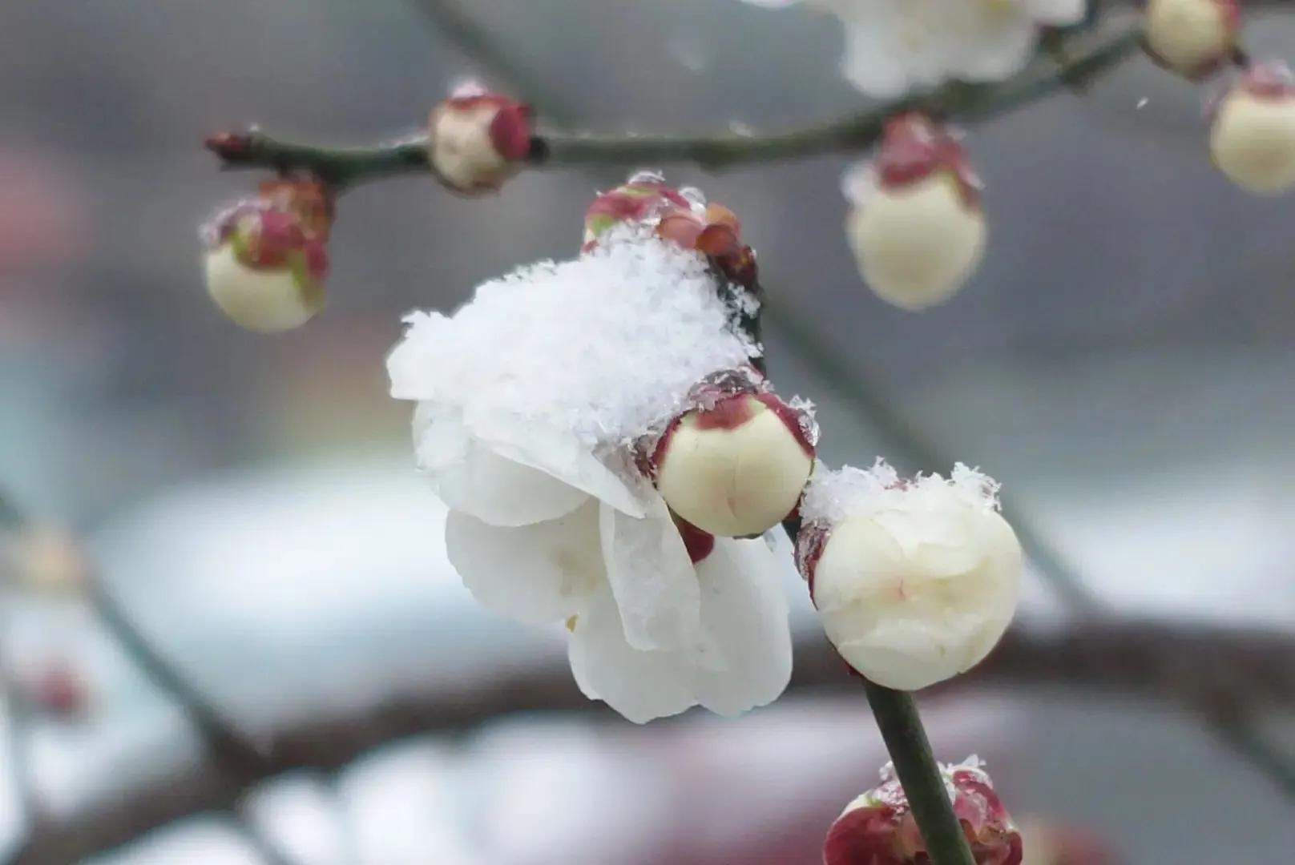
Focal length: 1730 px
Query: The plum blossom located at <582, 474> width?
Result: 2.4 cm
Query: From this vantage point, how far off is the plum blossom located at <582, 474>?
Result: 8.4 cm
